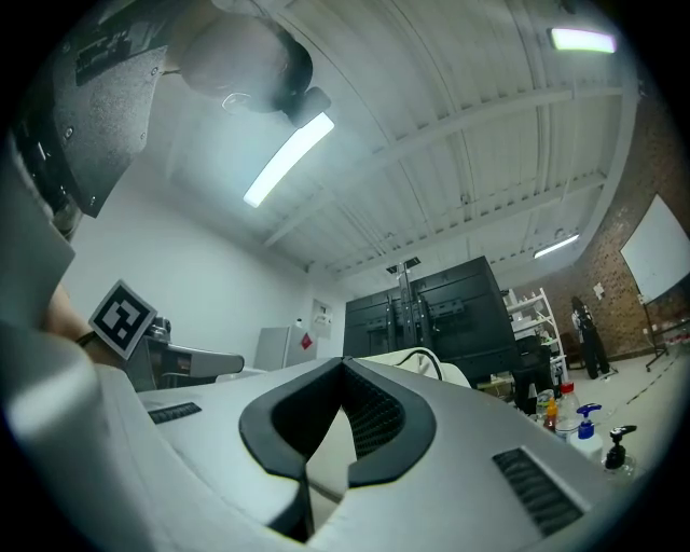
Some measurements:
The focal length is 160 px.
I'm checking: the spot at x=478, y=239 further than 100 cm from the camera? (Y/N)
Y
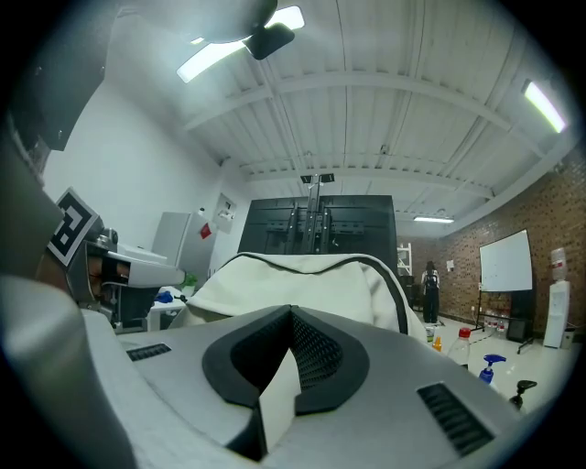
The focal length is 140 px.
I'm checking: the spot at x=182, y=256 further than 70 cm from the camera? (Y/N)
Y
